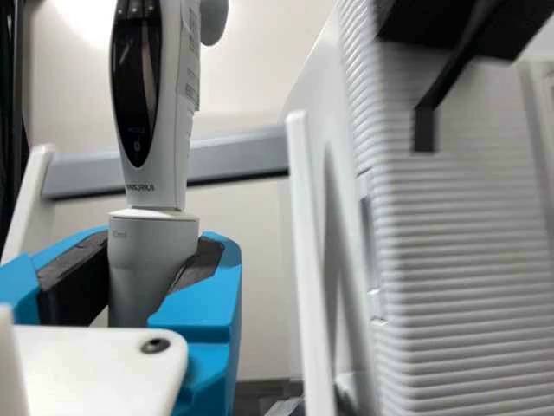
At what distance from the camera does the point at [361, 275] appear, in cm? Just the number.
30
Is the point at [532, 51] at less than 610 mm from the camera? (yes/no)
Yes.
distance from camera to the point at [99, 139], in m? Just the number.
1.16
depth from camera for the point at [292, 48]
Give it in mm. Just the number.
1101
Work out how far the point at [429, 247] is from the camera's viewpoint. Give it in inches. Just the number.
10
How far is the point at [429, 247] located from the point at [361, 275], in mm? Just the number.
62
